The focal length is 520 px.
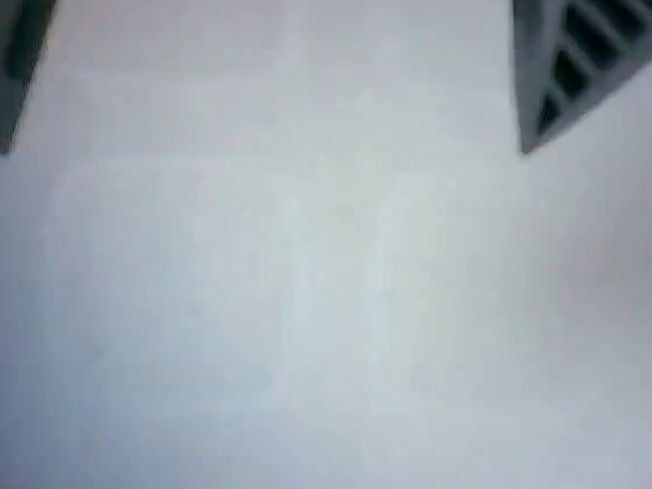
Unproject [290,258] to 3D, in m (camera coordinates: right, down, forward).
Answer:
(-0.017, 0.007, 0.251)

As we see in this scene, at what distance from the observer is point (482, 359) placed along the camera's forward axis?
23.6 centimetres

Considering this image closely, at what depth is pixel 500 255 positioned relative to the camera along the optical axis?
243 mm

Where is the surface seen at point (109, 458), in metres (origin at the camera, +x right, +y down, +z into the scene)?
(-0.100, 0.099, 0.242)

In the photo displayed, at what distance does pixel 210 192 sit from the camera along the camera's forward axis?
259 mm

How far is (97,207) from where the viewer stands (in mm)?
263

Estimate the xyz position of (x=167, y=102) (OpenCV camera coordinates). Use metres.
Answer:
(-0.080, -0.072, 0.269)

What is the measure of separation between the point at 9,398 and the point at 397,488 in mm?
187

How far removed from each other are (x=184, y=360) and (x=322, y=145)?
0.123m

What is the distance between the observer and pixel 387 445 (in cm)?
23.3

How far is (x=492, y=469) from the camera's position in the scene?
0.227 metres

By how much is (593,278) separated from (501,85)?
4.01 inches

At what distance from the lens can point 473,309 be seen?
0.786ft

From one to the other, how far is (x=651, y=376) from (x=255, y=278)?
0.184m

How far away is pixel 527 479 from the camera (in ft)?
0.740

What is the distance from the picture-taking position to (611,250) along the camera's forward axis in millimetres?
239

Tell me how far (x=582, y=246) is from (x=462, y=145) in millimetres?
73

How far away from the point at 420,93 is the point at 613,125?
9.2 centimetres
